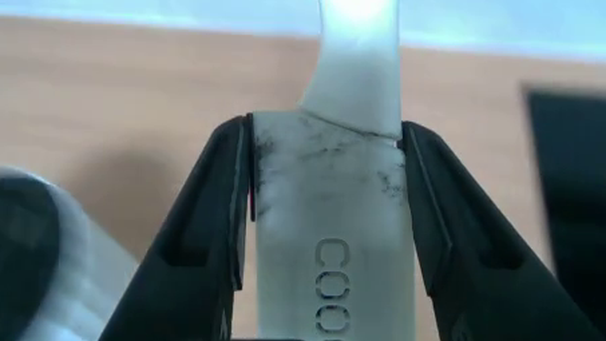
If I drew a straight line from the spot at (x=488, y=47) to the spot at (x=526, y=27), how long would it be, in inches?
1.9
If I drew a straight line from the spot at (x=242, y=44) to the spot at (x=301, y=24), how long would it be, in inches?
3.5
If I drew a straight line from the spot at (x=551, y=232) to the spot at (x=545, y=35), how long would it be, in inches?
10.1
